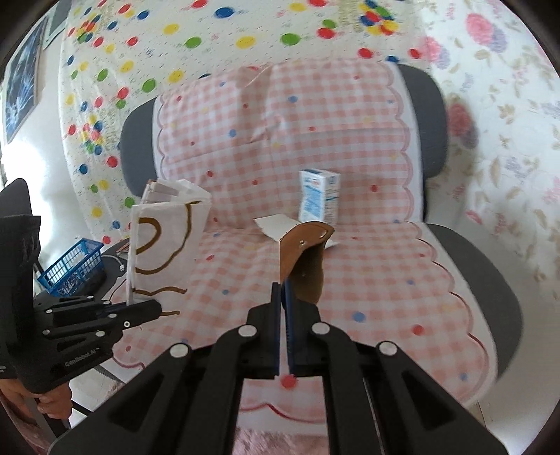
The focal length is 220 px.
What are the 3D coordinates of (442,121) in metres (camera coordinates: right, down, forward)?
(0.340, -0.238, 0.306)

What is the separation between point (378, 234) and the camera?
37.2cm

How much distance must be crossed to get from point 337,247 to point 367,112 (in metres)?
0.267

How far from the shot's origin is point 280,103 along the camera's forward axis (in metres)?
0.358

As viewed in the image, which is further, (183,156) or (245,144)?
(183,156)

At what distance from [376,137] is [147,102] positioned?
56.8 cm

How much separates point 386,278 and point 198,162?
0.412 metres

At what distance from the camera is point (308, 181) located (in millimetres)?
374

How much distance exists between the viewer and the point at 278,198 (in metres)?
0.444

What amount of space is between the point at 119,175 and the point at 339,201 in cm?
71.0

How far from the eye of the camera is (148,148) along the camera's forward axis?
0.434 meters

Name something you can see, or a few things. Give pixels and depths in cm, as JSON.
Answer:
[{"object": "blue-white carton", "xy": [320, 195], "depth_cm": 35.7}, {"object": "pink checked cushion", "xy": [350, 280], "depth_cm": 27.6}, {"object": "white card", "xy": [276, 225], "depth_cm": 41.5}]

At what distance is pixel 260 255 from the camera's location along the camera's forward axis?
1.129ft

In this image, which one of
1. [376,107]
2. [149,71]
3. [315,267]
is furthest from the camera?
[149,71]

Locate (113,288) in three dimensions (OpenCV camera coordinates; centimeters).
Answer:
(-30.9, 9.8, 30.6)

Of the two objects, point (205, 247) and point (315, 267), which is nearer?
point (315, 267)

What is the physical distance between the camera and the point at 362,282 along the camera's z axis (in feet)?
0.880

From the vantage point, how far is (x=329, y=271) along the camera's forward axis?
0.295 metres
